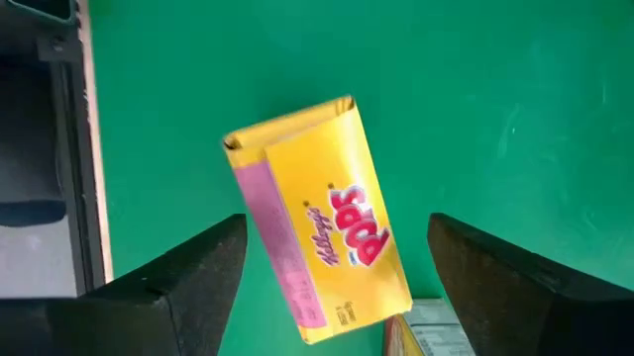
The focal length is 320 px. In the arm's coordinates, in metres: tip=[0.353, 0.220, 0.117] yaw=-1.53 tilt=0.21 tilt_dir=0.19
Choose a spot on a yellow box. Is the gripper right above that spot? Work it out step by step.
Yellow box: pixel (300, 159)
Where the gripper would land: (348, 230)
Offset right in the picture ≈ -0.016 m
Offset up in the picture ≈ 0.025 m
Picture right, in the arm's axes = (cos(yaw), sin(yaw)) = (cos(-1.53), sin(-1.53)) = (0.041, -0.999)
Picture up, in the arm's axes = (-sin(yaw), cos(yaw)) = (0.999, 0.041)
Move = offset right × picture right + offset up × picture up = -0.016 × (0.041, -0.999) + 0.025 × (0.999, 0.041) = (0.024, 0.017) m
Target = tip + move = (0.353, 0.220) + (0.024, 0.017) = (0.377, 0.237) m
Length of the move = √(0.024² + 0.017²) = 0.029 m
Lined up (within 0.02 m)? 0.029 ≥ 0.02, so no
